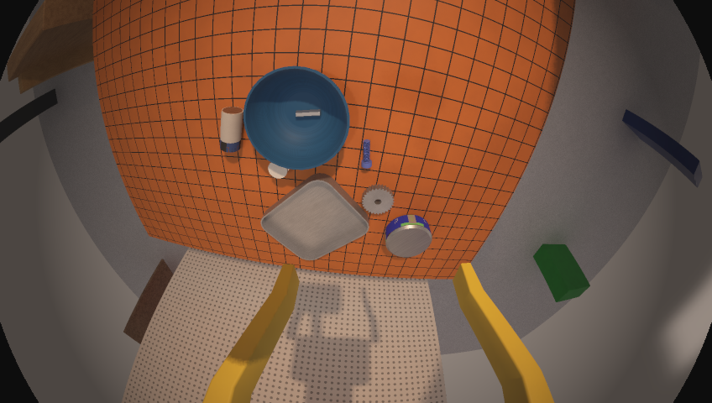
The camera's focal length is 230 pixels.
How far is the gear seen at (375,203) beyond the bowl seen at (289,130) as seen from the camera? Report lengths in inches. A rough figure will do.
3
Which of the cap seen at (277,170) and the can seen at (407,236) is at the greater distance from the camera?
can
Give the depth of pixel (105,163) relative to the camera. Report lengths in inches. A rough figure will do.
52
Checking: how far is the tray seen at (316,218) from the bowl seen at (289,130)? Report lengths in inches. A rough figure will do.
7
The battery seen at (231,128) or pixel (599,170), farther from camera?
pixel (599,170)
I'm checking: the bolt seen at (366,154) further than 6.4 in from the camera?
yep
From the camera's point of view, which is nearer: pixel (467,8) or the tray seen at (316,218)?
pixel (467,8)
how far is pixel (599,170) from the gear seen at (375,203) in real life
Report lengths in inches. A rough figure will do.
93
